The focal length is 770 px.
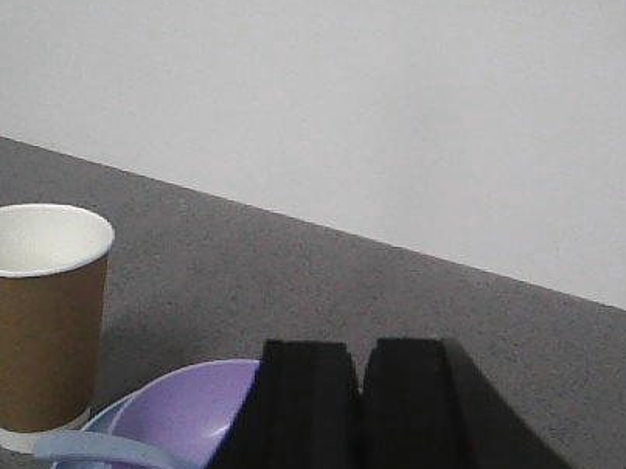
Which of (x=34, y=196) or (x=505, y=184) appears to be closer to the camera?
(x=505, y=184)

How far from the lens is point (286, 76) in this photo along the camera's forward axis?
775 mm

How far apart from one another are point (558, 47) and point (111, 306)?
17.13 inches

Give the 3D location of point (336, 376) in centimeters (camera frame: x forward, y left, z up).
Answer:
(10.4, -0.3, -1.9)

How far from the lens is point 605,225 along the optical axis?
0.690m

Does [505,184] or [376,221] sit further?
[376,221]

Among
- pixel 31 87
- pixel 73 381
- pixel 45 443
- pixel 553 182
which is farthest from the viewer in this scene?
pixel 31 87

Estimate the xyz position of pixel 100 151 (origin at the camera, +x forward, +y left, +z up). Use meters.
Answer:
(0.909, 0.245, 0.097)

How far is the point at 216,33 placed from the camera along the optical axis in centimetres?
79.1

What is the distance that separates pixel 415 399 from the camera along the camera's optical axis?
0.332 feet

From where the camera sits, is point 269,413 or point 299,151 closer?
point 269,413

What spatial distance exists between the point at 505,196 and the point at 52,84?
20.95 inches

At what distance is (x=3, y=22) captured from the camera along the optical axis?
0.902 m

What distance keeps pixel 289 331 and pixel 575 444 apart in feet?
0.759

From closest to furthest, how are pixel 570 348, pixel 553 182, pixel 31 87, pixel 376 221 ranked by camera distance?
pixel 570 348 < pixel 553 182 < pixel 376 221 < pixel 31 87

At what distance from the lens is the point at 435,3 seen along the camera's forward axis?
2.250 ft

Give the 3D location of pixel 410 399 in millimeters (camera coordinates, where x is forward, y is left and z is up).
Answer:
(101, -13, -21)

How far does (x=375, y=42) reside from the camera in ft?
2.371

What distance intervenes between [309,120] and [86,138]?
28.9cm

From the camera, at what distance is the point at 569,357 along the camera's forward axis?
626mm

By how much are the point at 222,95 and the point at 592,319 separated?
0.430 metres

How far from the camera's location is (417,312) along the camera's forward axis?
67.0 centimetres

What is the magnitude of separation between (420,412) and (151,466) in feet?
1.087
